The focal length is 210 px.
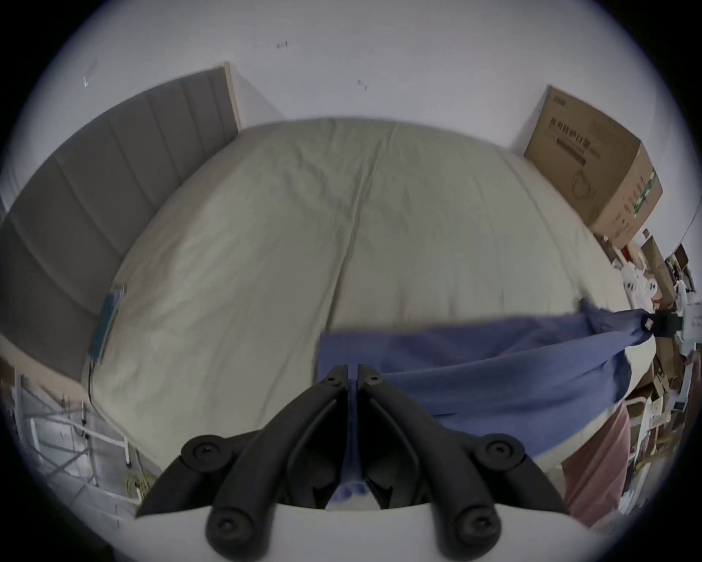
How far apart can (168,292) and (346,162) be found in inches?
18.20

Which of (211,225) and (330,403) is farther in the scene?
(211,225)

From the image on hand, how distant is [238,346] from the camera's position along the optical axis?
215 mm

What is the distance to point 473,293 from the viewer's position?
26.0 centimetres

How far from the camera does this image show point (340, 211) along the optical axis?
0.34 m

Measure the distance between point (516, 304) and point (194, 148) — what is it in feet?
3.08

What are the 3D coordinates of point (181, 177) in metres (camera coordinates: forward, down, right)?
(0.452, -0.327, -0.530)

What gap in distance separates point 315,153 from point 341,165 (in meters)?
0.11

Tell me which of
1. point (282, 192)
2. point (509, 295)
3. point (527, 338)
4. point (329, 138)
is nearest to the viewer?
point (527, 338)

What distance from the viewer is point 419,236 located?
0.32 meters

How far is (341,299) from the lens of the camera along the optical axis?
0.25m

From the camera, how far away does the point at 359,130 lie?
2.007 feet

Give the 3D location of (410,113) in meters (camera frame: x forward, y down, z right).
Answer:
(0.710, -0.758, 0.267)

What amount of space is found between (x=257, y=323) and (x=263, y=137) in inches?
28.24

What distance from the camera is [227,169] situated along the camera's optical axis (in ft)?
1.52

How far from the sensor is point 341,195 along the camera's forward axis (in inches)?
14.51

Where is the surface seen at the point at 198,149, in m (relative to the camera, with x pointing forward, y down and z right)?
(0.490, -0.457, -0.526)

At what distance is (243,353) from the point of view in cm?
21.0

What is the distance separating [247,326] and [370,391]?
0.20m

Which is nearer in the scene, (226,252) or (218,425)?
(218,425)

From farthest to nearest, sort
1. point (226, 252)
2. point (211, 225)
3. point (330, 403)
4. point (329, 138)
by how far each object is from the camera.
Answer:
point (329, 138)
point (211, 225)
point (226, 252)
point (330, 403)

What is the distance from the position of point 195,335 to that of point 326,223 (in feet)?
0.84

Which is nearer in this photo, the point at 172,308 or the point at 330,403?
the point at 330,403
